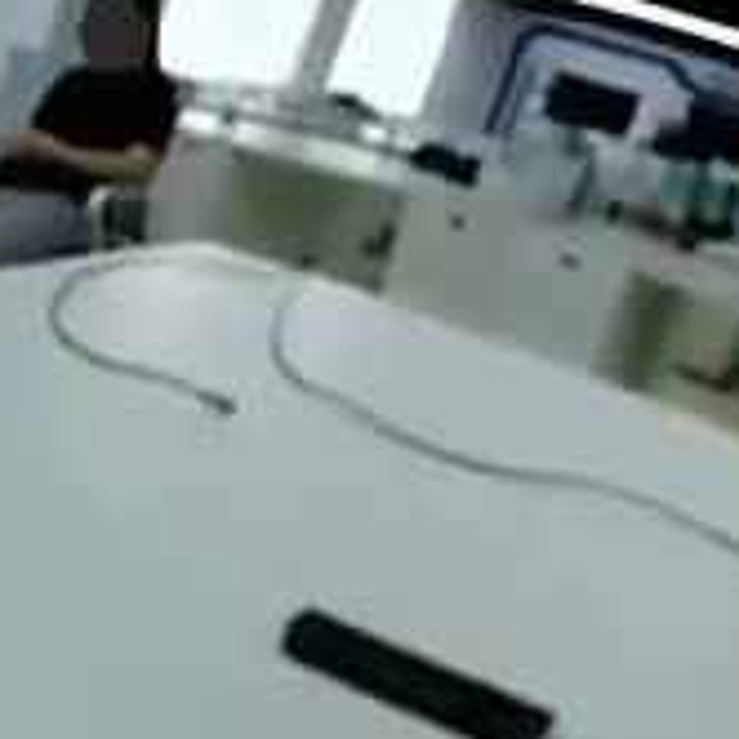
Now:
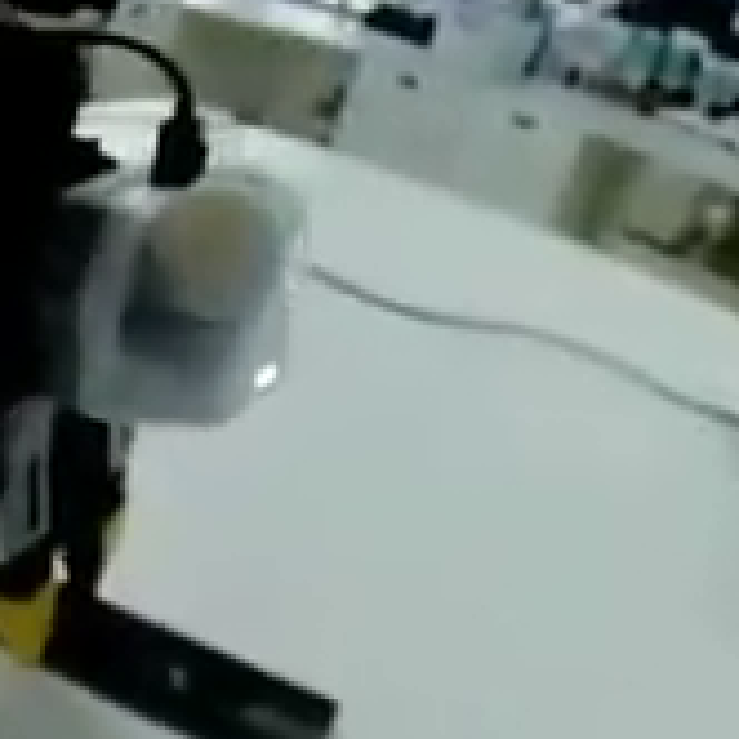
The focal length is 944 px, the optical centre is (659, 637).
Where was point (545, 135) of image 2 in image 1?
[590, 275]
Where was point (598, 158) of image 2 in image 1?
[643, 296]
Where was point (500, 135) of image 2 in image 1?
[547, 276]
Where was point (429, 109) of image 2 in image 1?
[477, 250]
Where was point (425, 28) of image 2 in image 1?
[469, 168]
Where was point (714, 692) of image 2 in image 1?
out of view
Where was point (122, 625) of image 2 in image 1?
moved
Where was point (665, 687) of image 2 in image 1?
out of view
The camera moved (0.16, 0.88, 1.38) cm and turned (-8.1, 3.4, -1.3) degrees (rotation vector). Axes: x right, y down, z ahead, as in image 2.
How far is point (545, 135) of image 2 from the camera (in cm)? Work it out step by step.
Match in image 1: (590, 275)
Lens distortion: too large to triangulate
Estimated depth: about 237.3 cm
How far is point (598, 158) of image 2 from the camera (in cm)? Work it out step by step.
Match in image 1: (643, 296)
Lens distortion: too large to triangulate
Estimated depth: about 257.8 cm
